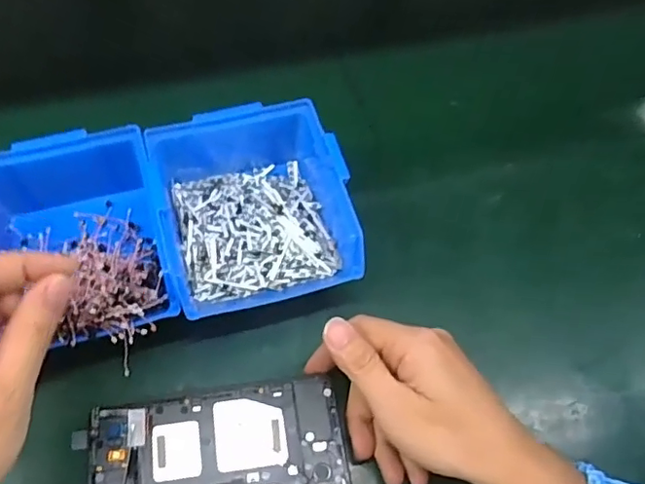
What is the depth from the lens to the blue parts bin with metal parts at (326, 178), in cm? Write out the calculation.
Edge pixels: (230, 108), (276, 302)
Physical size across the view ~ 14.0 cm
Size in pixels = sqrt((276 - 230)**2 + (302 - 108)**2) = 199 px
Focal length ~ 560 px
Depth = focal length * physical size / size in pixels = 560 * 14.0 / 199 = 39.4 cm
